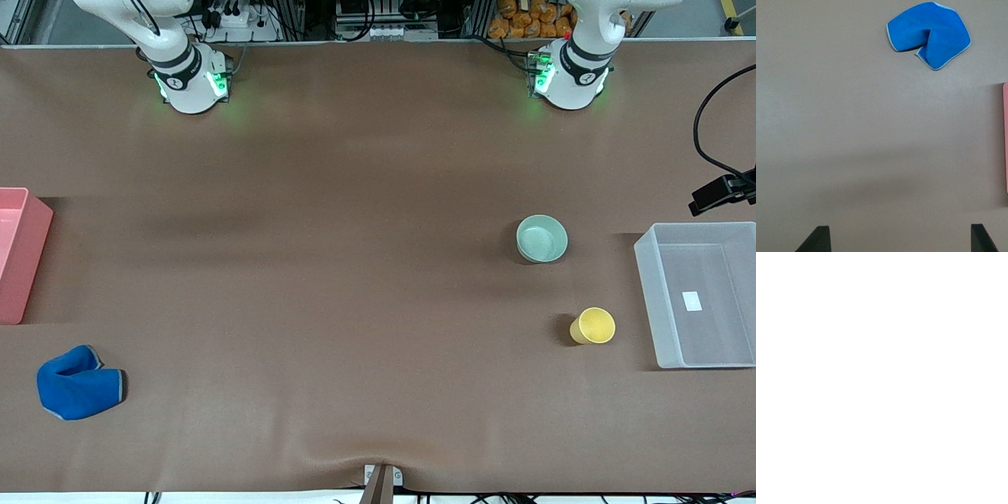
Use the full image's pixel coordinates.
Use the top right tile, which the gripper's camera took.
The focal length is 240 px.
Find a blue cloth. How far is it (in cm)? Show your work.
Pixel: (929, 34)
Edge pixels: (910, 7), (947, 63)
Apparent size = sqrt((947 - 910)**2 + (63 - 7)**2) = 67 px
Actual size ~ 16.2 cm
Distance = focal length * actual size / apparent size = 240 * 16.2 / 67 = 58.0 cm
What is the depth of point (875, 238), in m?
0.674
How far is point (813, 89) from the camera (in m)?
0.625
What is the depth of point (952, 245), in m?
0.674
